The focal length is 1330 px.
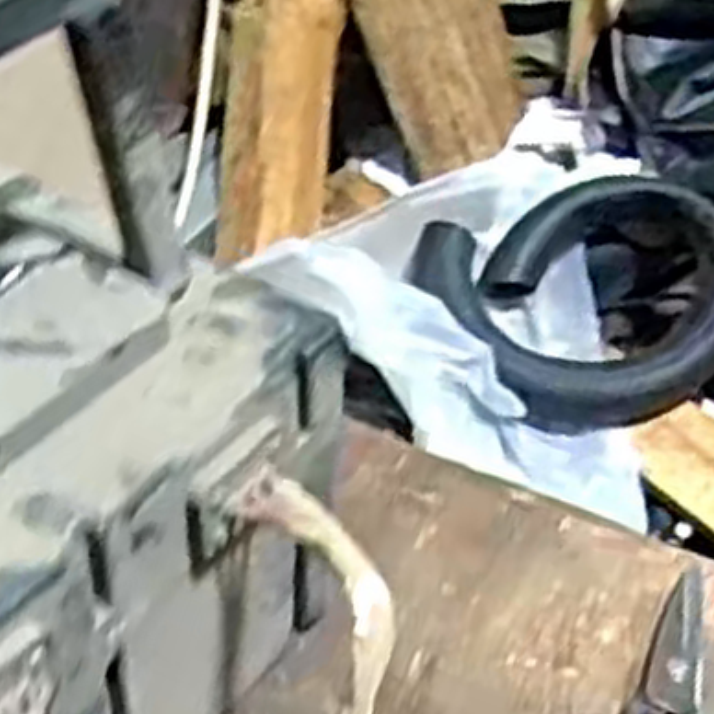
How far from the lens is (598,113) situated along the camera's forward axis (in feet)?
3.728

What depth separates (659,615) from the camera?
54.1cm

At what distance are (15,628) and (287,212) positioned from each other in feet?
2.395

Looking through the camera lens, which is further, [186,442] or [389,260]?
[389,260]

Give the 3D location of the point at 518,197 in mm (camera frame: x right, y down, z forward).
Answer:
(124, -123, 1085)

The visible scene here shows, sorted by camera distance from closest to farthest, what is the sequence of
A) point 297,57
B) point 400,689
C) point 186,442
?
point 186,442, point 400,689, point 297,57

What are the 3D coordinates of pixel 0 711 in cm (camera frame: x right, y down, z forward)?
(-9.5, 9.5, 34.3)

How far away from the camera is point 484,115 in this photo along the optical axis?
44.11 inches

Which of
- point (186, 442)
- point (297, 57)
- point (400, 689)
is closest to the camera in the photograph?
point (186, 442)

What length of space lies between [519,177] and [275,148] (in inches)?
7.70

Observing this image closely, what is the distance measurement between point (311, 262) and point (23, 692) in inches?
25.42

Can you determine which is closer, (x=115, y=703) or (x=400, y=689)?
(x=115, y=703)

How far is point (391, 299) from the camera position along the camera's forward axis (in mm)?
964

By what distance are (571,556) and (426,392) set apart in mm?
417

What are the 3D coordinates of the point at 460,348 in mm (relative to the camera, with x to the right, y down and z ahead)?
(73, -5, 971)

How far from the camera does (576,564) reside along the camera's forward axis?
1.852ft

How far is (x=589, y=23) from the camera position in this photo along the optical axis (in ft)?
3.897

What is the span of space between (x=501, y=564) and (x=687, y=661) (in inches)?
3.42

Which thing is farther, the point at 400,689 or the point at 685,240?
the point at 685,240

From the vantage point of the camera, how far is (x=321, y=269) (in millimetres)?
968

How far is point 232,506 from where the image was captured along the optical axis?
0.408 meters

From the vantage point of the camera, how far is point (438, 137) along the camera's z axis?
1.114m

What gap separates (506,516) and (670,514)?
424 millimetres
